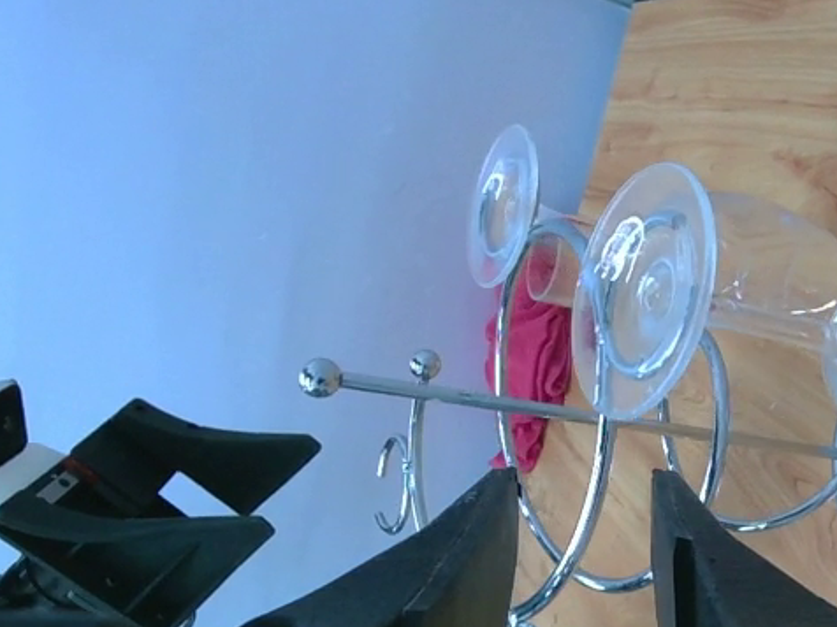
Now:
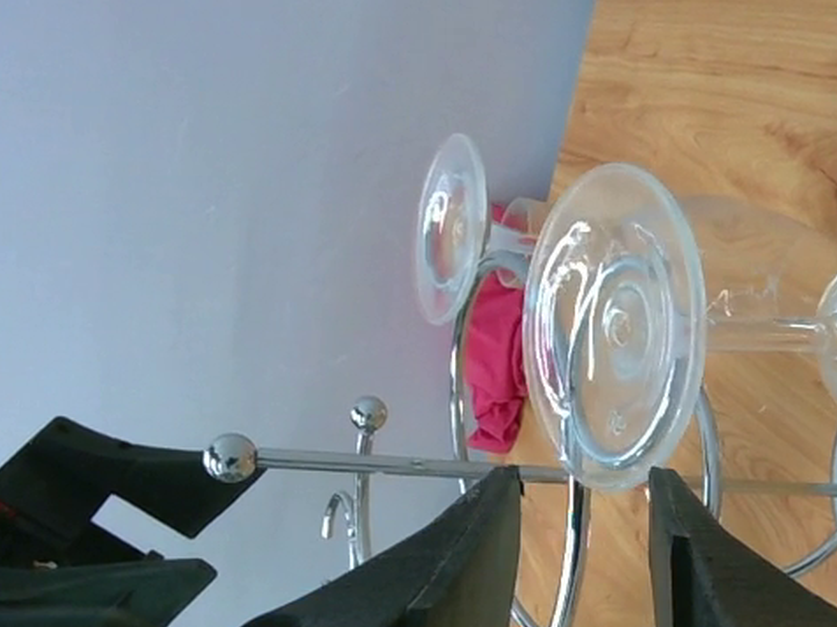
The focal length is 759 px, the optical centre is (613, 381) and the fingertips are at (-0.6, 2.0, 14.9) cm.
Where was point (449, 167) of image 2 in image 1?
[505, 154]
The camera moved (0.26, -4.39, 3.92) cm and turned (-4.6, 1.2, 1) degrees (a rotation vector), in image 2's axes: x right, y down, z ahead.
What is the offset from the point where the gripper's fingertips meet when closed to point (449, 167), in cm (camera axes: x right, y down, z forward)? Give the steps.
Same point in image 1: (505, 154)
Lens distortion: small
Without the rotation = (505, 154) rotated by (4.6, -1.2, -1) degrees = (481, 87)
Disparity in y = 87 - 167 = -80 px
Pixels from centre = 87 - 381 = -294 px
Depth = (focal length * move down - pixels from centre * move ahead) / disparity = (759 * (-4.39) - (-294) * 3.92) / (-80) = (-3332.01 - (-1152.48)) / (-80) = -2179.53 / (-80) = 27.2 cm
Right of the camera = (x - centre x) * depth / focal length = (449 - 613) * 27.2 / 759 = -5.9 cm
Down from the camera = (y - centre y) * depth / focal length = (167 - 381) * 27.2 / 759 = -7.7 cm
Offset = (right, down, depth) - fingertips = (-5.9, -7.7, 27.2) - (-0.6, 2.0, 14.9) = (-5.3, -9.7, 12.3) cm
Between the fingers? no
